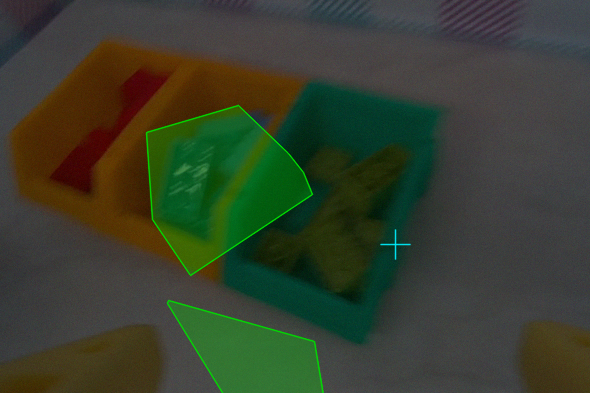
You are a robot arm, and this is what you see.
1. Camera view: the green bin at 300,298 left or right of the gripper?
Left, that's it.
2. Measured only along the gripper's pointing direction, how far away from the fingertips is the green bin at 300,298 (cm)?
About 16.6 cm, forward only.
